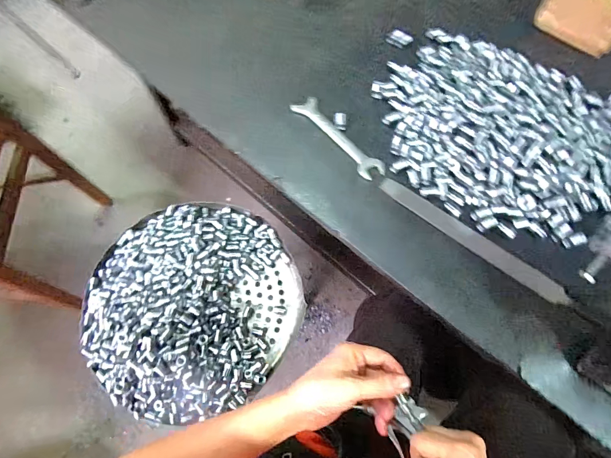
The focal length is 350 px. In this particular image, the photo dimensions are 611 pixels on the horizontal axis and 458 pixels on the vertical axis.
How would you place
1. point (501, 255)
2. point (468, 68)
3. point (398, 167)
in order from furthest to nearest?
point (468, 68) → point (398, 167) → point (501, 255)

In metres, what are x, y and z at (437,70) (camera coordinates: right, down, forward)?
(0.201, -0.239, 0.547)

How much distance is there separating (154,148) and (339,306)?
0.831 m

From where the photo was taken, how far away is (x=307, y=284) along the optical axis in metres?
1.034

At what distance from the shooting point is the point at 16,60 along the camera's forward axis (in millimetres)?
1548

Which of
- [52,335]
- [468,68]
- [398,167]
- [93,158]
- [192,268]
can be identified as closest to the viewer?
[398,167]

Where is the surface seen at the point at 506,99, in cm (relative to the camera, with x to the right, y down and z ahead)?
(27.2, -17.3, 48.2)

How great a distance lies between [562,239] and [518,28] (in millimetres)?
408

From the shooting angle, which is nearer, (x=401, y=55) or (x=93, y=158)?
(x=401, y=55)

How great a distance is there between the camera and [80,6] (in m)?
0.679

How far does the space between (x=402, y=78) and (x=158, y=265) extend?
1.656 ft

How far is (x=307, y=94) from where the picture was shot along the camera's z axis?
55.8 centimetres

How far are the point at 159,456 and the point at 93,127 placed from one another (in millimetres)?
1246

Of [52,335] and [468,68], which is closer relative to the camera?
[468,68]

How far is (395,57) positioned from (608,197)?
1.170ft

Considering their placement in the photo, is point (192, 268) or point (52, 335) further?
point (52, 335)

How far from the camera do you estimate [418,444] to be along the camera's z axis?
0.295m

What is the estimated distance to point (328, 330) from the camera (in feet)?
3.182

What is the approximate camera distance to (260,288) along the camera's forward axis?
0.656 m

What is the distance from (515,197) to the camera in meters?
0.443

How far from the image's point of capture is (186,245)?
0.631 meters

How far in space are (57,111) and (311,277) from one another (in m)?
1.051

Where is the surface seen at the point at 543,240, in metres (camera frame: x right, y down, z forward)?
(0.296, 0.016, 0.430)
